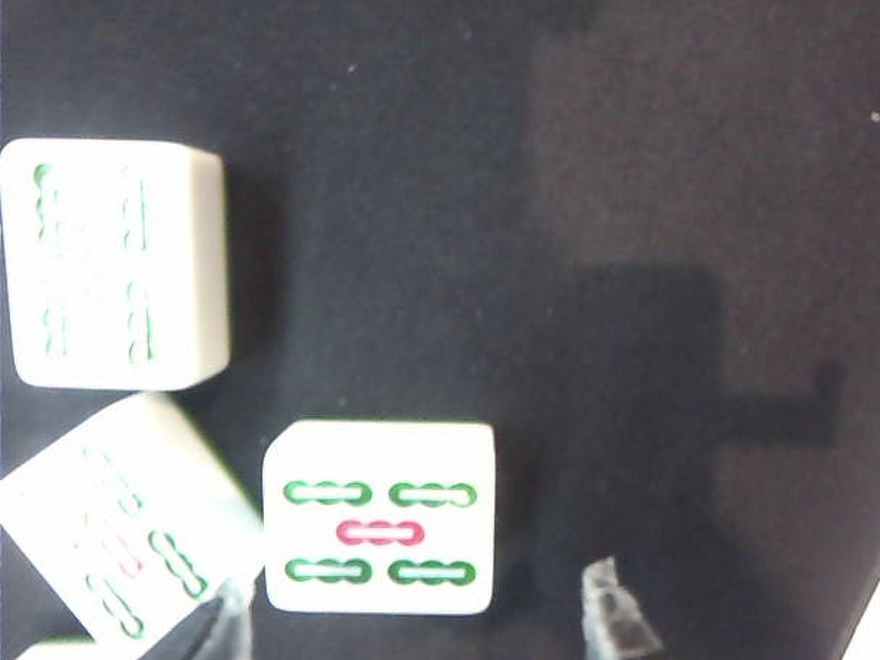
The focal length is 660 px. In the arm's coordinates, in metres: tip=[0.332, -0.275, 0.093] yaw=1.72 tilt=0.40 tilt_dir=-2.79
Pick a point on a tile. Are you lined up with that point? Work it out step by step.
Tile: at (382, 515)
Going straight down, the gripper lands at: (446, 510)
Error right in the picture ~ -0.013 m
Error up in the picture ~ -0.002 m
Picture right, in the arm's axes = (cos(yaw), sin(yaw)) = (cos(1.72), sin(1.72)) = (-0.149, 0.989)
Picture up, in the arm's axes = (-sin(yaw), cos(yaw)) = (-0.989, -0.149)
Move = error right * picture right + error up * picture up = -0.013 * (-0.149, 0.989) + (-0.002) * (-0.989, -0.149) = (0.004, -0.013) m
Target = tip + move = (0.332, -0.275) + (0.004, -0.013) = (0.336, -0.288) m
Length of the move = sqrt(0.004**2 + (-0.013)**2) = 0.014 m
Lined up (within 0.02 m)? 0.014 < 0.02, so yes
